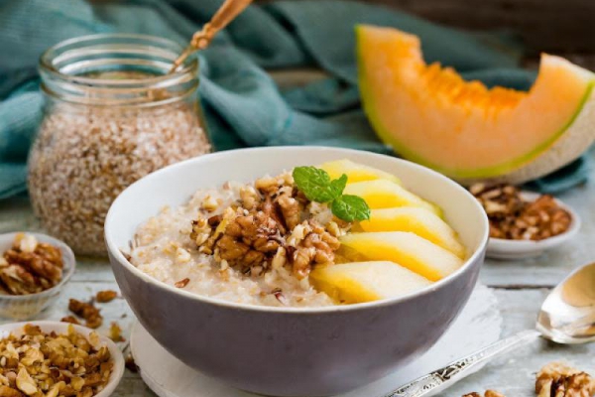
Camera distance of the white ceramic bowl at (530, 245)?
approx. 0.646 m

Assess if the glass jar at (108, 128) is at a larger distance from the camera than the point at (197, 303).
yes

Find out if the cantaloupe wedge at (366, 281) is farther than 0.4 m from the camera
yes

What distance separates the point at (314, 47) from the camera?
approx. 0.854 m

Is the point at (398, 222) further back in the scene than the point at (373, 109)?
no

Distance of the melon slice in bowl at (402, 252) from the lens?
approx. 0.514 m

how far is the white ceramic bowl at (530, 245) from the glass jar at (108, 128) in real life
approx. 0.211 m

